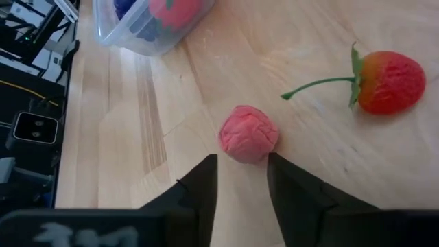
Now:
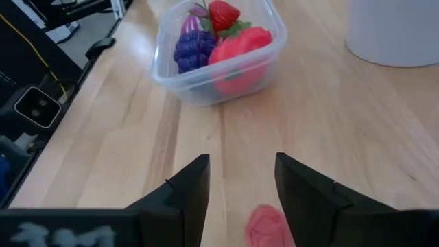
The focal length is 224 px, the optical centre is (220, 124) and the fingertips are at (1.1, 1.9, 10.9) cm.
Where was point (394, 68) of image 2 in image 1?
out of view
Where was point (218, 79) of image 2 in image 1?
[160, 10]
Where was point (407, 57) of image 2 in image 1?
out of view
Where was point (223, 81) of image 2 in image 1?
[166, 10]
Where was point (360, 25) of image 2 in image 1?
out of view
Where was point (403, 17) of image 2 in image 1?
out of view
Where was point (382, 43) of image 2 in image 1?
out of view
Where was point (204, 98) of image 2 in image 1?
[164, 43]
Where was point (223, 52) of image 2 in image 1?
out of view
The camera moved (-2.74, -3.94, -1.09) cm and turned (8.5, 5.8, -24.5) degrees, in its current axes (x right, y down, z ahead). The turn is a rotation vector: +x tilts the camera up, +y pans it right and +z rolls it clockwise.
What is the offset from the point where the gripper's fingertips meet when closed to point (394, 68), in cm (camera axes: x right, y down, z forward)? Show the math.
Match in image 1: out of view, so can't triangulate
Estimated depth ≈ 18.5 cm
Right of the camera ≈ 14.6 cm
Down from the camera ≈ -4.7 cm
From the fingertips = (right, down, depth) - fingertips = (14.6, -4.7, 18.5) - (1.1, 1.9, 10.9) = (13.5, -6.6, 7.6) cm
Is that point where the fingertips would close? no
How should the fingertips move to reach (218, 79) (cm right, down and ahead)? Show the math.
Match in image 1: (160, 10)
Lens distortion: small
With the camera's turn undone = (160, 10) rotated by (-8.5, -5.8, 24.5) degrees = (185, 28)
Disparity in y = 28 - 79 = -51 px
Pixels from centre = 28 - 124 = -96 px
Depth = (focal length × move down - pixels from centre × move ahead) / disparity = (224 × (-3.94) - (-96) × (-1.09)) / (-51) = (-882.56 - 104.64) / (-51) = -987.2 / (-51) = 19.4 cm
Right of the camera = (x - centre x) × depth / focal length = (218 - 220) × 19.4 / 224 = -0.2 cm
Down from the camera = (y - centre y) × depth / focal length = (79 - 124) × 19.4 / 224 = -3.9 cm
From the fingertips = (right, down, depth) - fingertips = (-0.2, -3.9, 19.4) - (1.1, 1.9, 10.9) = (-1.3, -5.8, 8.5) cm
Is that point where the fingertips would close? no
